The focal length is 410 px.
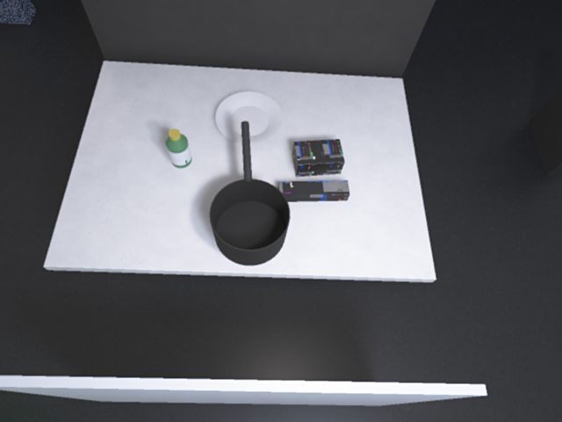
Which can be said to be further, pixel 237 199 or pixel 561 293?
pixel 561 293

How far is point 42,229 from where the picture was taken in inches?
70.19

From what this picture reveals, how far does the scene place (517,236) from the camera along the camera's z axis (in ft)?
6.306

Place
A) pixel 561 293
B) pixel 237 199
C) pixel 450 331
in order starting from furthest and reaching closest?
1. pixel 561 293
2. pixel 450 331
3. pixel 237 199

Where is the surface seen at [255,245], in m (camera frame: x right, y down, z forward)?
(-0.069, 0.093, 1.082)

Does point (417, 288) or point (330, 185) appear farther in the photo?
point (417, 288)

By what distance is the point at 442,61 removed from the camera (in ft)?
7.971

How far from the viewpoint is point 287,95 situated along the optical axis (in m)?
1.335

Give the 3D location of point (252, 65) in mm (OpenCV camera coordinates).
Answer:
(-99, -504, 1406)

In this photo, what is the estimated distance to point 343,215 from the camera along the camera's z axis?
3.757 feet

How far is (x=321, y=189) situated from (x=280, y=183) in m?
0.117

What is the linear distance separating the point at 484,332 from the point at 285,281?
860 mm

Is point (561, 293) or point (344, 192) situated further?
point (561, 293)

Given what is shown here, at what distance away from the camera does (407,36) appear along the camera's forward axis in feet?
4.239

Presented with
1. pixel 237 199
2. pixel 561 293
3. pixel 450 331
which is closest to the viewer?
pixel 237 199

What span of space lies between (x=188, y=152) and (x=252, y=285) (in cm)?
77.2

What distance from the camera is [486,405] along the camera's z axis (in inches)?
62.00

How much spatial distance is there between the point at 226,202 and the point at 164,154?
0.266 meters

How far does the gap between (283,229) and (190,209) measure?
0.866 feet

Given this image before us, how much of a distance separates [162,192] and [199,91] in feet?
1.258

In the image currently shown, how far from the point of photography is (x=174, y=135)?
3.542 ft

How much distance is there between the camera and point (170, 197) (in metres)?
1.136

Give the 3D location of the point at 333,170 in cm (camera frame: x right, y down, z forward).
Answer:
(15.3, -11.7, 118.8)
